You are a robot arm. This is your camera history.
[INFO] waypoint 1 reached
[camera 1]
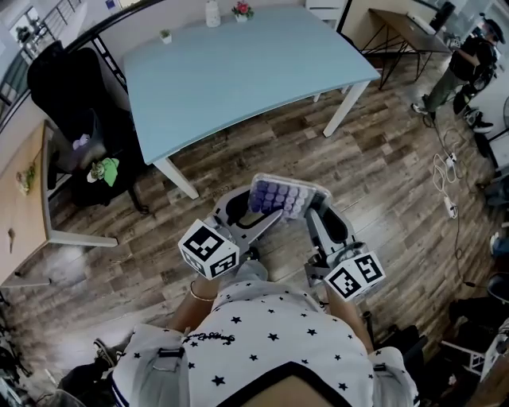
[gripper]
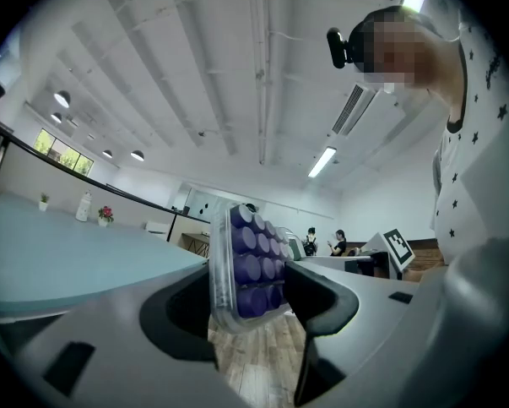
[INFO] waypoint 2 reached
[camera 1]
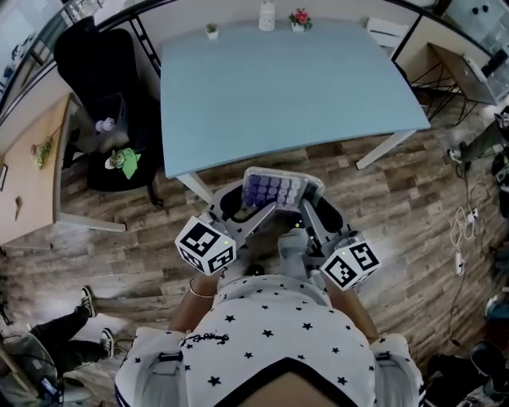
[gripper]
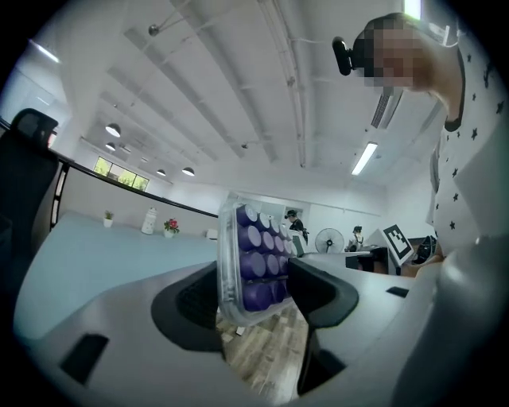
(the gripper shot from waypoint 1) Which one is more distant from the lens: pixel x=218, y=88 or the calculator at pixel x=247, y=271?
pixel x=218, y=88

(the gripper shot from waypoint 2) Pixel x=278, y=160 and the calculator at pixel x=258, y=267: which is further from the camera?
pixel x=278, y=160

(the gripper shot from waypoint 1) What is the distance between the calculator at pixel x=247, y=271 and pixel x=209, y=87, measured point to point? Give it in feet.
around 10.9 feet

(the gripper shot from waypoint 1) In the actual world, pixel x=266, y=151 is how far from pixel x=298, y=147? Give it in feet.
around 3.0 feet

